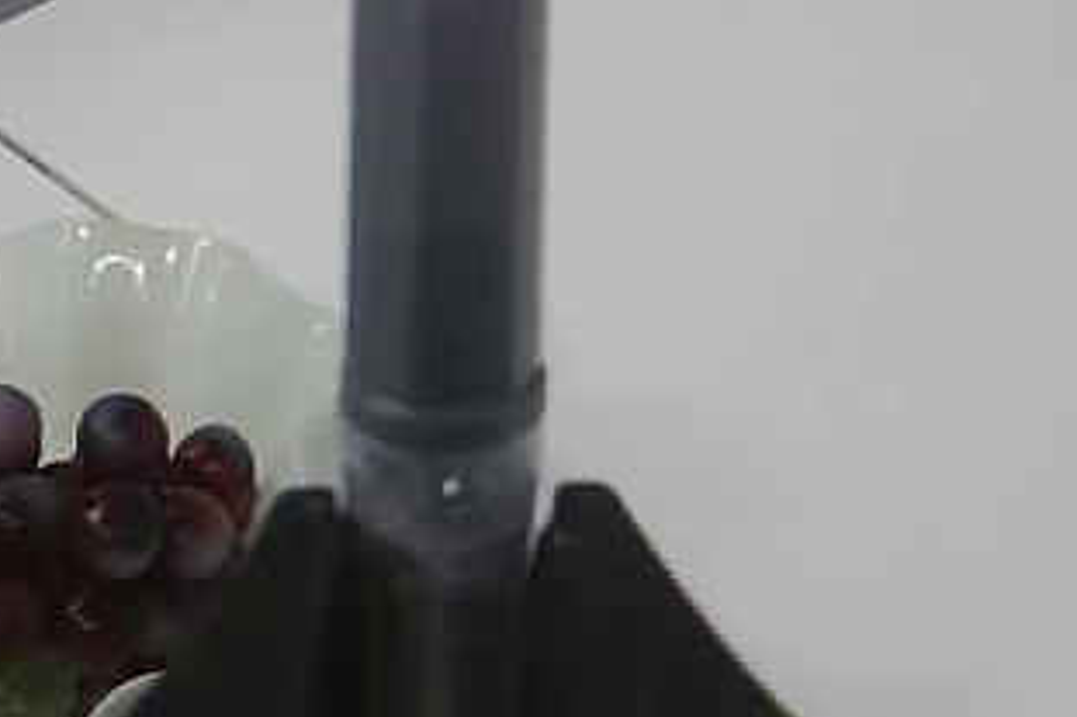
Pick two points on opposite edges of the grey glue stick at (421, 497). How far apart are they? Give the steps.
Real span ≈ 1.3 cm
Edges: (337, 495), (538, 500)
Apparent span = √((538 − 337)² + (500 − 495)²) = 201 px
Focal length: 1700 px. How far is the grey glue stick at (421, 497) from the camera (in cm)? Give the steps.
Distance from the camera = focal length × real span ÷ apparent span = 1700 × 1.3 ÷ 201 = 11.0 cm
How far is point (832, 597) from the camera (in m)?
0.374
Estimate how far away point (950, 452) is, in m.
0.404
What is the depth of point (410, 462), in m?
0.109
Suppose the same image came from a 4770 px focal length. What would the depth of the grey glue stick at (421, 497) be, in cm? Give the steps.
Distance from the camera = focal length × real span ÷ apparent span = 4770 × 1.3 ÷ 201 = 30.9 cm
